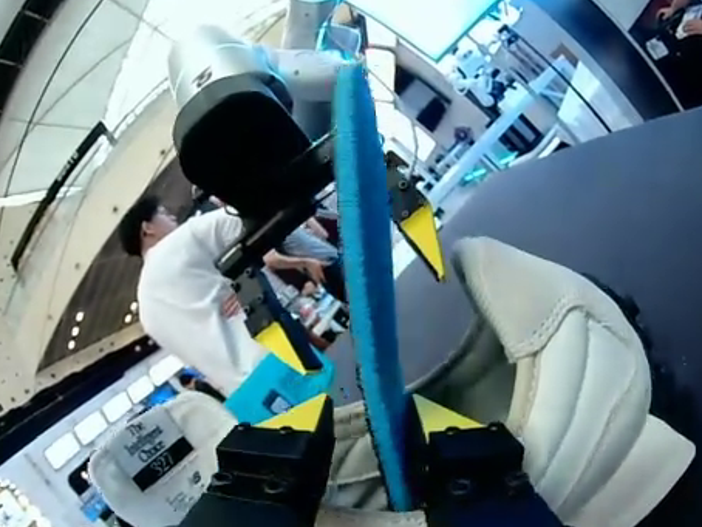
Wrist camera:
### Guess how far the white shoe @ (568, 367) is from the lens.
0.066 m

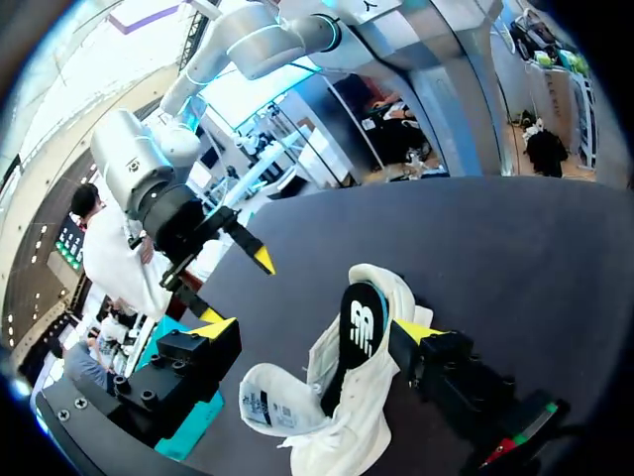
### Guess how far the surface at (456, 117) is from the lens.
0.431 m

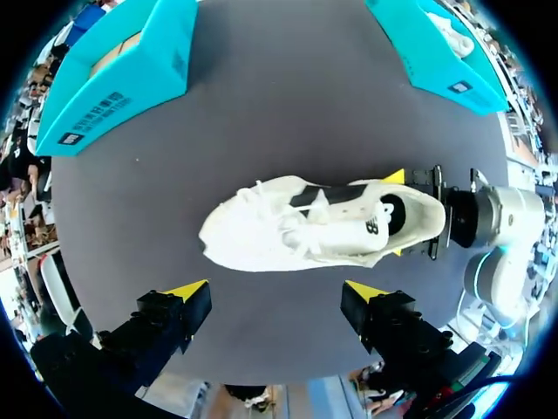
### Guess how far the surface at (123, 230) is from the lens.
0.252 m

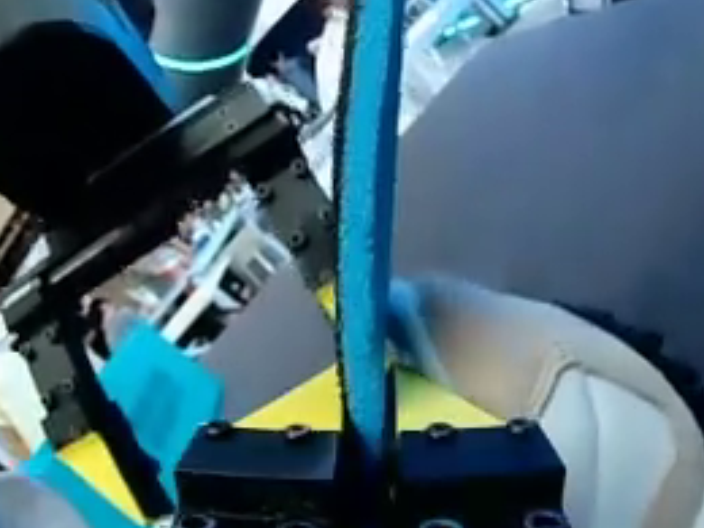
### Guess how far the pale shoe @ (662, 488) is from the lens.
0.098 m

